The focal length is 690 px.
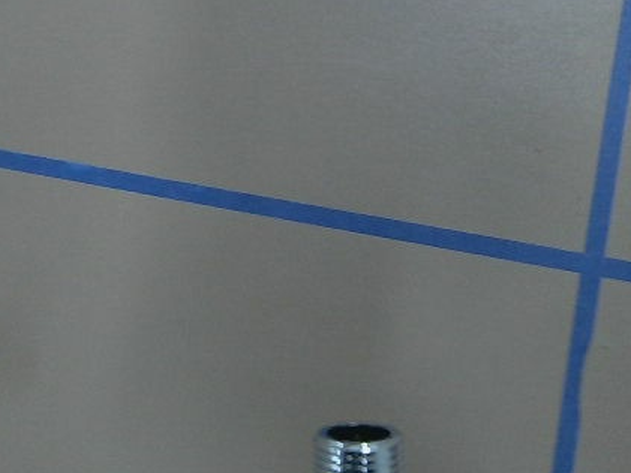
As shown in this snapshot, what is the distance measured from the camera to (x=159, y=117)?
14.31 inches

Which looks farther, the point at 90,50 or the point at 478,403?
the point at 90,50

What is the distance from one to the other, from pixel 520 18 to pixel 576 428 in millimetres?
204

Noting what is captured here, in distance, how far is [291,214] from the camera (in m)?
0.356

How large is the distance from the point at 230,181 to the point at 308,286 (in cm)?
6.8

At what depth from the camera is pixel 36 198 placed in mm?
370

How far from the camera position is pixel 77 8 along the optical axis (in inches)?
14.52

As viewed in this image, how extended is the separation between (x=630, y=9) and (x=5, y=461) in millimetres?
397

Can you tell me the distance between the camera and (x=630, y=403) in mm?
338

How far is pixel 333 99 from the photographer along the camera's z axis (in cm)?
35.4

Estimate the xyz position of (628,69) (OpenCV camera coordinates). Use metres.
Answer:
(0.154, -0.082, 0.340)

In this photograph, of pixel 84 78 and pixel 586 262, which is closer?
pixel 586 262

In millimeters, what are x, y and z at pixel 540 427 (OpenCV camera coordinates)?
(109, 92, 343)

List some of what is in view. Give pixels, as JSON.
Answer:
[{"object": "shiny pipe", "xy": [357, 472]}]

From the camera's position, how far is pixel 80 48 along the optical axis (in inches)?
14.51

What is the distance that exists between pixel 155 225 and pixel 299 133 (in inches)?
3.54

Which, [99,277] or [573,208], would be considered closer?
[573,208]

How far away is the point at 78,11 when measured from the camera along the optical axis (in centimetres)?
36.9
